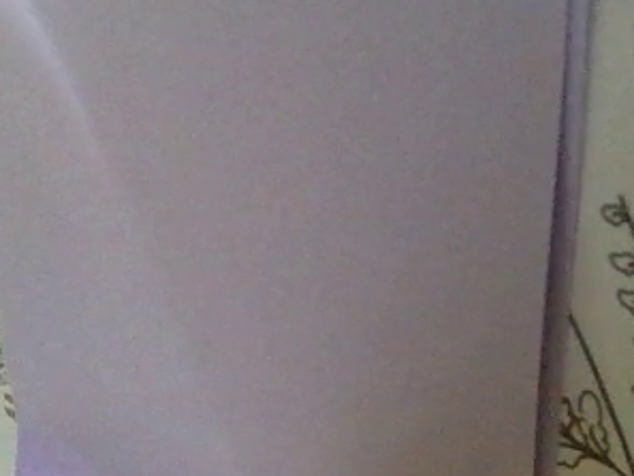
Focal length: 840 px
Question: Is the spot at (457,280) less than 40 millimetres from the camera?
Answer: no

Question: How far from the camera would you say the spot at (474,109) is?
Answer: 60 millimetres

Question: Camera-to-spot at (291,216) range?
Answer: 77 millimetres

Question: So how far is the spot at (481,152) from the spot at (261,402)?
Answer: 40 millimetres

